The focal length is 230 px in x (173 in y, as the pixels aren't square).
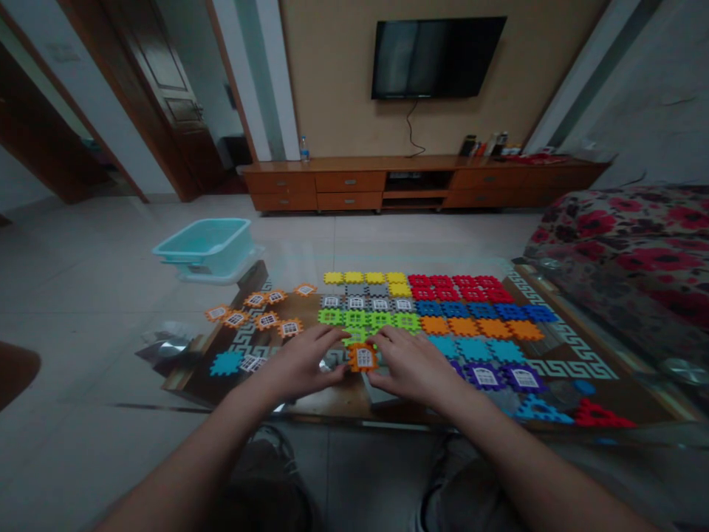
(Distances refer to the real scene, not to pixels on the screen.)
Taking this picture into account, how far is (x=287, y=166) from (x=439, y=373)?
2190 mm

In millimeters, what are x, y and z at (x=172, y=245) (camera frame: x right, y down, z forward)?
(-486, -73, 567)

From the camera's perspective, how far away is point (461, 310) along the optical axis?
54.2 cm

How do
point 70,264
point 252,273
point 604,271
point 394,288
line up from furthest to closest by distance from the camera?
point 70,264, point 604,271, point 252,273, point 394,288

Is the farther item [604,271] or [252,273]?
[604,271]

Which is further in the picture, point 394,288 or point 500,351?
point 394,288

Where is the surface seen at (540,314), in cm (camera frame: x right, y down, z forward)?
(40.3, 14.0, 53.5)

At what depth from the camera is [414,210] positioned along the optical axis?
6.595 ft

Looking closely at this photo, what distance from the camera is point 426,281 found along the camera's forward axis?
2.057 ft

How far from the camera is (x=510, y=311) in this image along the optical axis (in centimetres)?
54.6

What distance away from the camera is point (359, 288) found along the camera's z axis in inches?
23.07

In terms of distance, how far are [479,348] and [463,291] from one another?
193mm

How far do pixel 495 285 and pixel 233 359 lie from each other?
64.9cm

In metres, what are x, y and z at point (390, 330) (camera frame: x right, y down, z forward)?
(0.054, 0.131, 0.356)

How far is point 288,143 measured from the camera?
1742 millimetres

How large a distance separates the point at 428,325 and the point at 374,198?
1560 mm

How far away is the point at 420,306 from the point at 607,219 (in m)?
0.947

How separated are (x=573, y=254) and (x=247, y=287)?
130.4 centimetres

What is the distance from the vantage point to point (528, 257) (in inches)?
50.34

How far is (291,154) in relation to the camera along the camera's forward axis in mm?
1809

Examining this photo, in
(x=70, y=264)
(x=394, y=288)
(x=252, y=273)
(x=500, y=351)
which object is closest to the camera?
(x=500, y=351)

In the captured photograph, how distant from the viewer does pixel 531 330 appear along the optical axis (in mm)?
499

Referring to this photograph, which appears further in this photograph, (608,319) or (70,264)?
(70,264)
